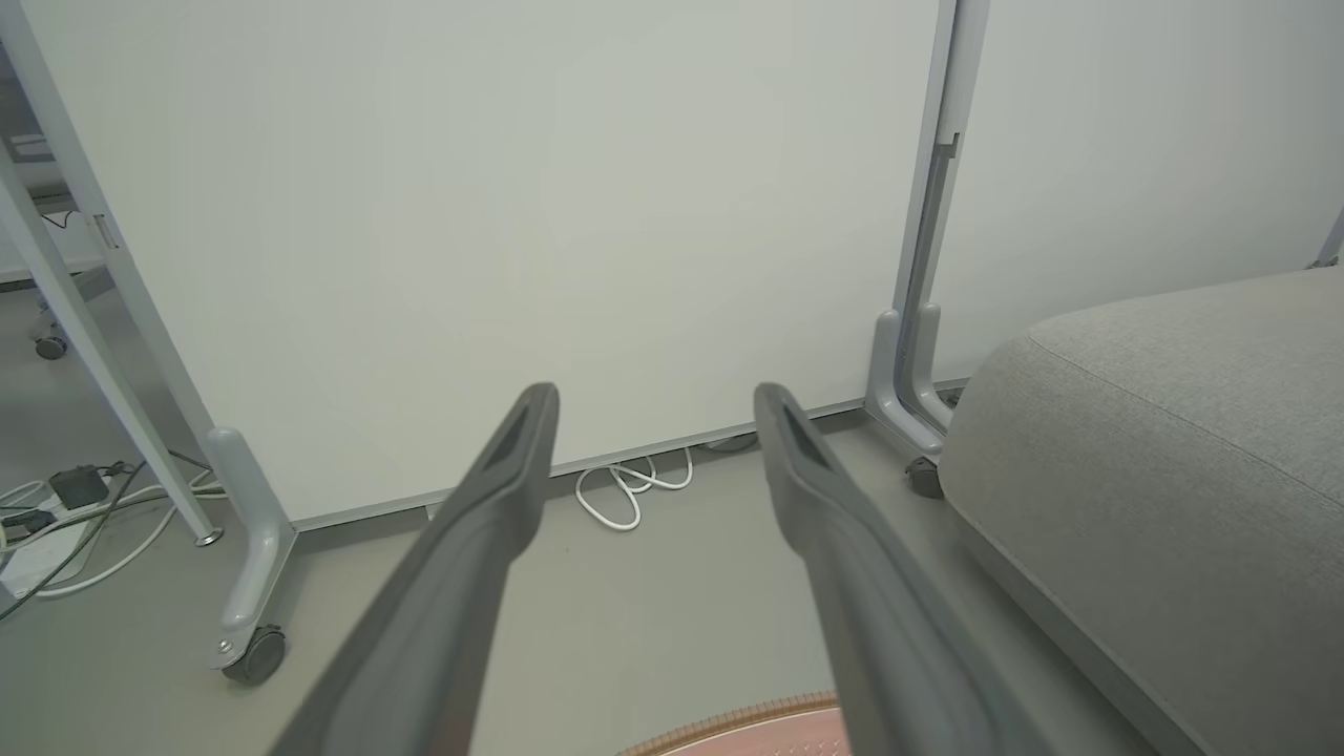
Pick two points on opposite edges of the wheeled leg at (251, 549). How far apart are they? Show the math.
Physical size ≈ 27.6 cm
Edges: (251, 452), (252, 683)
Apparent size = √((252 − 251)² + (683 − 452)²) = 231 px
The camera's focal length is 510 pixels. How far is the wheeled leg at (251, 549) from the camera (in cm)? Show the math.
Depth = focal length × physical size ÷ apparent size = 510 × 27.6 ÷ 231 = 60.9 cm
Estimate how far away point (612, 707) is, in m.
0.545
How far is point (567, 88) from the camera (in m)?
0.562
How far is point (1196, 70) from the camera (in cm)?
77.4
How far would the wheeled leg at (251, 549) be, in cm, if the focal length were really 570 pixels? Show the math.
Depth = focal length × physical size ÷ apparent size = 570 × 27.6 ÷ 231 = 68.1 cm
